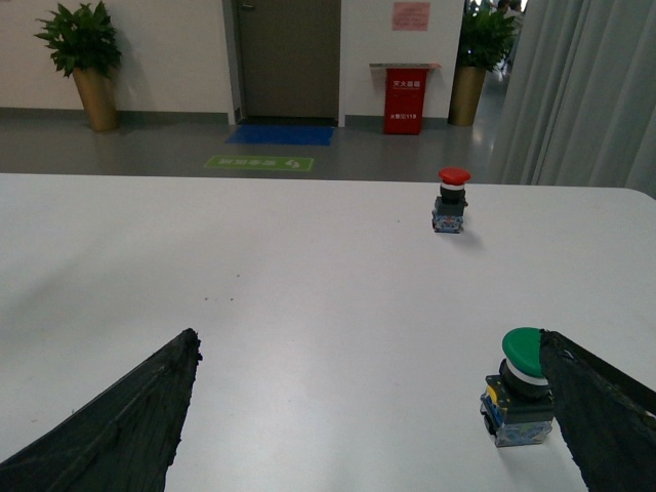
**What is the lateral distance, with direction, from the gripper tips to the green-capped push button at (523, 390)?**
Right: 10.5 centimeters

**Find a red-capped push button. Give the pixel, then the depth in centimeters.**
(451, 200), 49.1 centimeters

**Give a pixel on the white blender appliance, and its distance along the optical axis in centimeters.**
Not in frame

